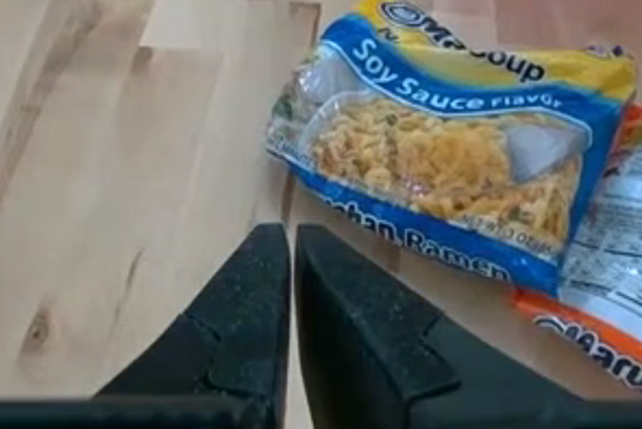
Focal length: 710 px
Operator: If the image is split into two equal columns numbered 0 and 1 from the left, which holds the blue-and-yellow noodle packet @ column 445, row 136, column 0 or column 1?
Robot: column 1
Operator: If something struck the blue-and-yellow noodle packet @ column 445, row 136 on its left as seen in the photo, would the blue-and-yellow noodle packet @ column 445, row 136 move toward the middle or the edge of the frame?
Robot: the edge
